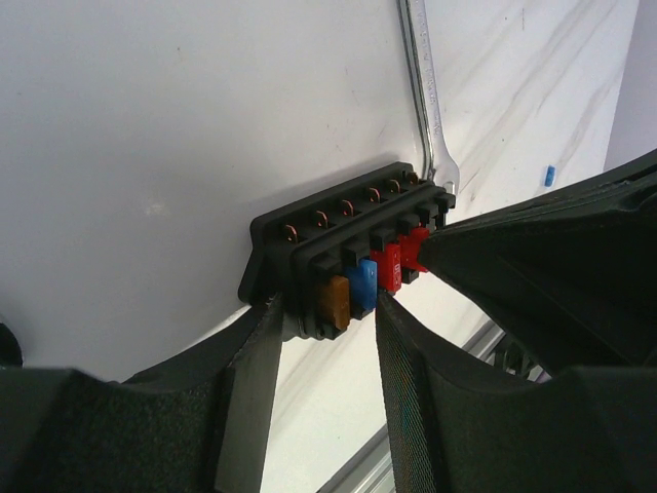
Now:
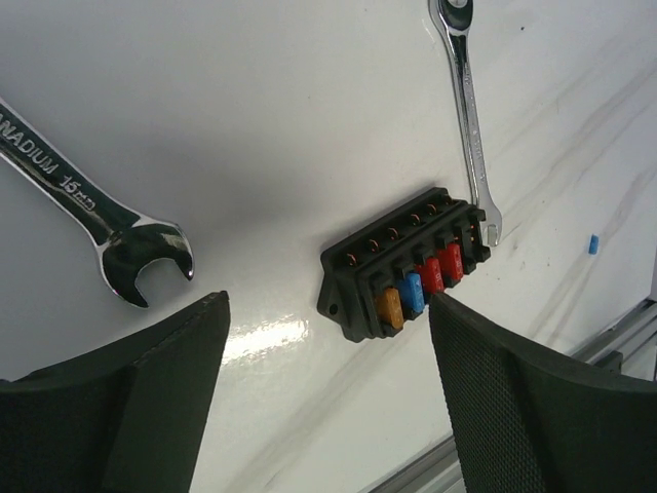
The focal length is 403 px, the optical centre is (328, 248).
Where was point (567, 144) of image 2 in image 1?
[530, 66]
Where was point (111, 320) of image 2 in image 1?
out of view
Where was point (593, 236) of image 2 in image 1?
[550, 167]
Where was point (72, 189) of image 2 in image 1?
out of view
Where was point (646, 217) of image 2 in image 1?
[598, 134]
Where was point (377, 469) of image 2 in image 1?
[331, 468]
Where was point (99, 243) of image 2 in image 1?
out of view
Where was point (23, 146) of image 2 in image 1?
out of view
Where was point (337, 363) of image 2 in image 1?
hidden
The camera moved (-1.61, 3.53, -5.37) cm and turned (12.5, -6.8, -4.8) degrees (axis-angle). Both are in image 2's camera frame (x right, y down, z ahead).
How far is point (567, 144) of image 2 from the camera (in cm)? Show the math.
In image 1: (530, 66)
Lens distortion: small
With the camera's turn undone = (530, 66) rotated by (-12.5, 6.8, 4.8) degrees = (589, 174)
Shift in y = 174 - 144 = 30 px
Pixels from centre = 174 - 248 = -74 px
Depth = (focal length * move down - pixels from centre * move ahead) / shift = (403 * 3.53 - (-74) * (-5.37)) / 30 = (1422.59 - 397.38) / 30 = 1025.21 / 30 = 34.2 cm
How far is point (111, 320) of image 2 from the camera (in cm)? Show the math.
In image 1: out of view, so can't triangulate
Estimated depth ~ 14.1 cm
